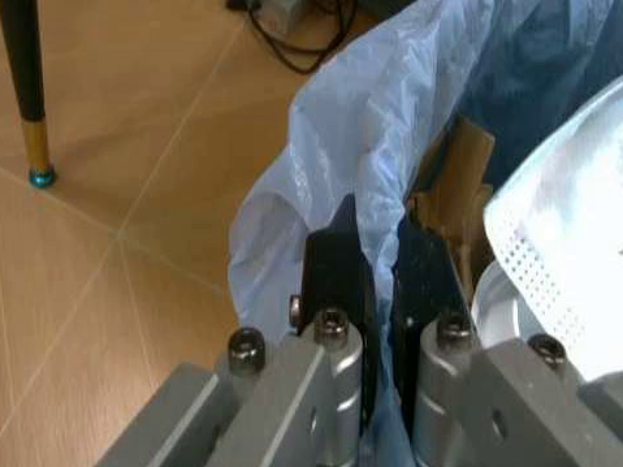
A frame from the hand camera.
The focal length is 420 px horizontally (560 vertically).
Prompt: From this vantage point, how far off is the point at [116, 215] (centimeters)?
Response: Roughly 60.5 cm.

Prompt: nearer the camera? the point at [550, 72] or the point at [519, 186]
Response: The point at [519, 186].

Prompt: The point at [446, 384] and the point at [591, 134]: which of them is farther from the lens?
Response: The point at [591, 134].

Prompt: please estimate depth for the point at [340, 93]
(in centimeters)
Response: Roughly 14.3 cm.

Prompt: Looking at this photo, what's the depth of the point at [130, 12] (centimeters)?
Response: Roughly 76.2 cm.

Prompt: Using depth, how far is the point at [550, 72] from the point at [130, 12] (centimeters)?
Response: Roughly 77.4 cm.

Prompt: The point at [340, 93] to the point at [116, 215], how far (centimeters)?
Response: Roughly 54.1 cm.

